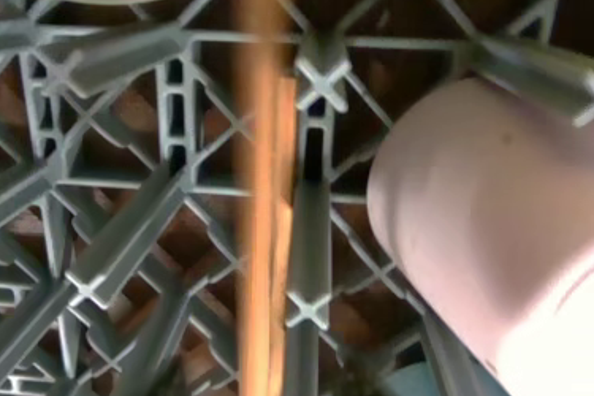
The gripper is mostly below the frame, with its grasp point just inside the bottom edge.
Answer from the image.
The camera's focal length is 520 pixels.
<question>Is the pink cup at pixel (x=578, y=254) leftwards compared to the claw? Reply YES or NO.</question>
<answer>NO.</answer>
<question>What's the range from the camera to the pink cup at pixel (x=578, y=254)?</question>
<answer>About 0.092 metres from the camera.</answer>
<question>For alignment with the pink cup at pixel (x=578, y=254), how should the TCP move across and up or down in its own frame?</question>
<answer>Go 0.057 metres to the right and 0.023 metres up.</answer>
